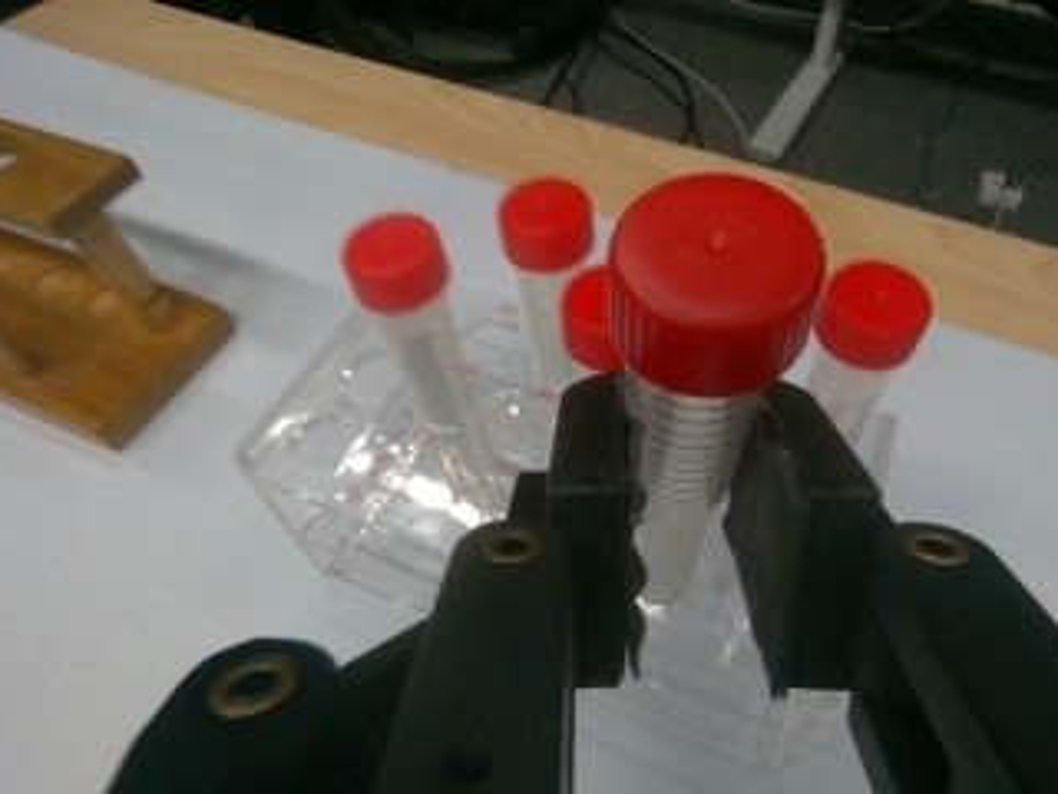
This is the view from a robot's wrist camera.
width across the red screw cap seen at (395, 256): 19 mm
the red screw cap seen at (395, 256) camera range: 146 mm
